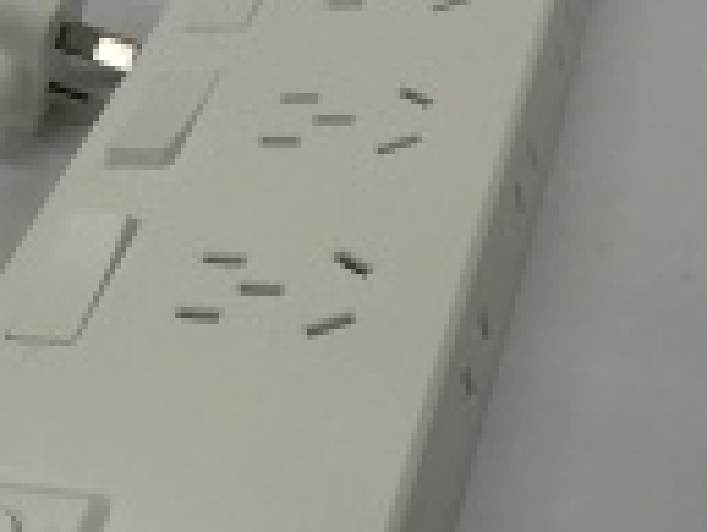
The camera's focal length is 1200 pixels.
Question: How far back from the lens is the strip at (298, 271)? Roughly is fine. Tell me briefly.
Answer: The strip at (298, 271) sits about 0.20 metres away.

Question: Find the distance between point (687, 46) and the strip at (298, 271). Roughly is fine. Tell me briefly.
Answer: They're about 0.11 metres apart.

Question: the depth at point (232, 24)? Roughly is fine. Tell me briefly.
Answer: About 0.26 metres from the camera.

Question: From where the camera is, is the plug at (35, 24) the more distant one compared to point (183, 452)? Reply YES or NO.
Answer: YES.

